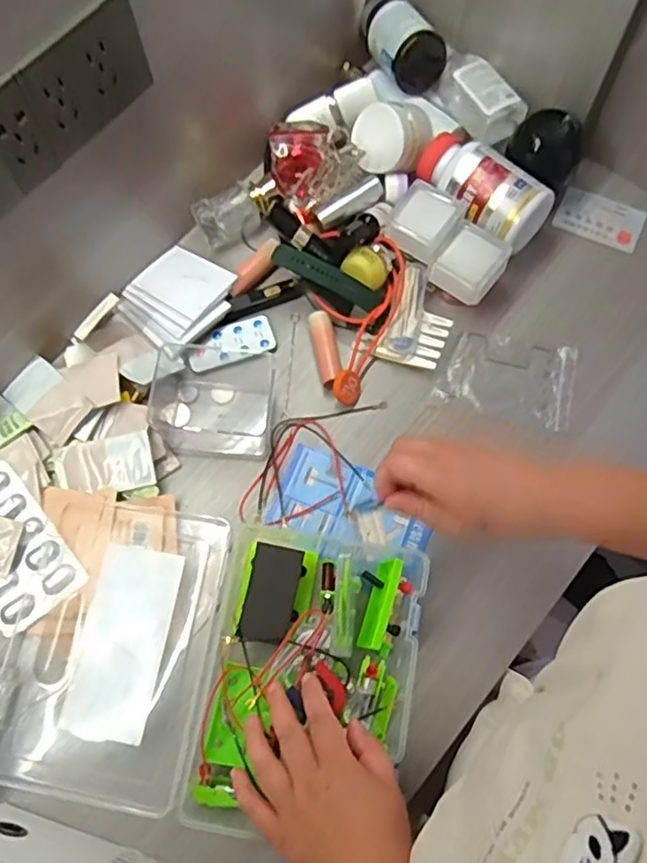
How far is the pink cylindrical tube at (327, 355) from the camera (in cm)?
59.4
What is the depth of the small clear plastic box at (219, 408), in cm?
58.3
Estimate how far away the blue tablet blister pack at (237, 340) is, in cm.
60.2
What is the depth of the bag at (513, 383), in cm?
59.4
